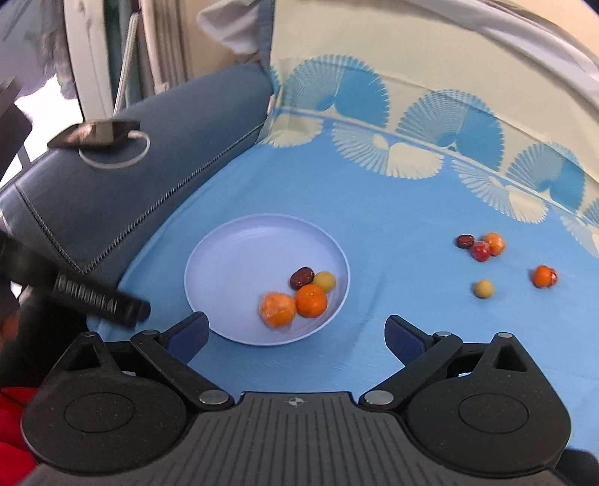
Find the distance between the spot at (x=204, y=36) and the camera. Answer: ~77.3 centimeters.
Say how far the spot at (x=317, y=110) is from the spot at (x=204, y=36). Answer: ~61.9 centimeters.
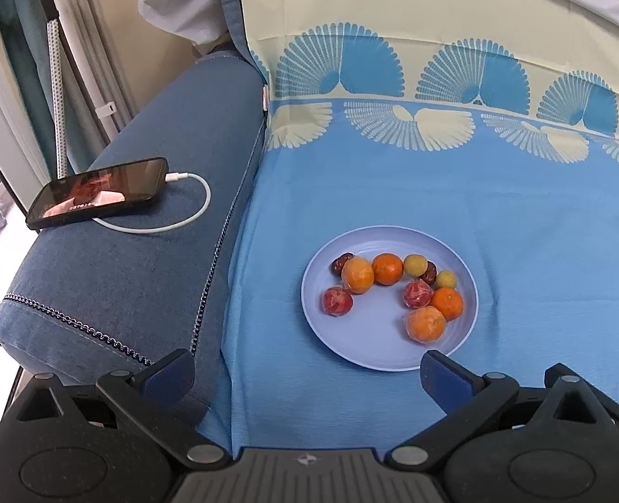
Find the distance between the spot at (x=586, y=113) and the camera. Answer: ~59.8 centimeters.
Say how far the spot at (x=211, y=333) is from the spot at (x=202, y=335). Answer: ~1.5 centimeters.
